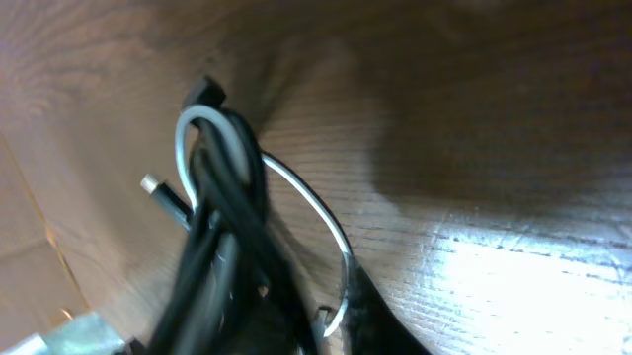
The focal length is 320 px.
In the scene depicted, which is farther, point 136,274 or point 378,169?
point 136,274

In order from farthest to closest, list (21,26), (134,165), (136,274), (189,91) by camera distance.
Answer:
(136,274), (21,26), (134,165), (189,91)

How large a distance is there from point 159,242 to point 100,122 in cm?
11.2

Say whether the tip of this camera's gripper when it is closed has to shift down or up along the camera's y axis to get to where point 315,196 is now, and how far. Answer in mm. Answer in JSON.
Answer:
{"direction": "up", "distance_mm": 26}

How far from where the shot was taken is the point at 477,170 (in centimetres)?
8.8

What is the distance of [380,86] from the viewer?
0.319 feet

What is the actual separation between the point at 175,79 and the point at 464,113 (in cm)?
14.5

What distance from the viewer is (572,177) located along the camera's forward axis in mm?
75

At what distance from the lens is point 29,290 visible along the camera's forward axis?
73.2 cm

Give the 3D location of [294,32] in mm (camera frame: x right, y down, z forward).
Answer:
(-6, -49, 110)

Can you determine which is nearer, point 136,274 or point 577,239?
point 577,239

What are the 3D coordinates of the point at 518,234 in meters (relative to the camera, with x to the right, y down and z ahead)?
(0.056, 0.016, 0.087)

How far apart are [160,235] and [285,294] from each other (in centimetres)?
23.4

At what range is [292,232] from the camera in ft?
0.498

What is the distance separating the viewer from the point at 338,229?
12.9 centimetres

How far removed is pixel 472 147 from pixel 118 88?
0.227 meters

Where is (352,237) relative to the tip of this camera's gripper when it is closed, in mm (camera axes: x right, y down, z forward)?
(16, -10, 33)

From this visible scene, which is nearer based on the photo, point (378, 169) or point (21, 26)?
point (378, 169)

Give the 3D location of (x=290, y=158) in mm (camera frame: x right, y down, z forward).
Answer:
(-9, -7, 134)

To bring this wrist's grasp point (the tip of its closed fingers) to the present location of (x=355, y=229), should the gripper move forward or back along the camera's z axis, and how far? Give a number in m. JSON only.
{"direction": "forward", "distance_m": 0.031}

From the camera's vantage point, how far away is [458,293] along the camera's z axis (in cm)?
10.6

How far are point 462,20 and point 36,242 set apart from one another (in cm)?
96.4

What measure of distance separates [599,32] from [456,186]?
0.152 feet

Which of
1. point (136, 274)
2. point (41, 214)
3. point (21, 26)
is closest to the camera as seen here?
point (21, 26)

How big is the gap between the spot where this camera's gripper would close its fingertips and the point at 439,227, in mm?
45

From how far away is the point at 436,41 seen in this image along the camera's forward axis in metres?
0.083

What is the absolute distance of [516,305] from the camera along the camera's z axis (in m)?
0.095
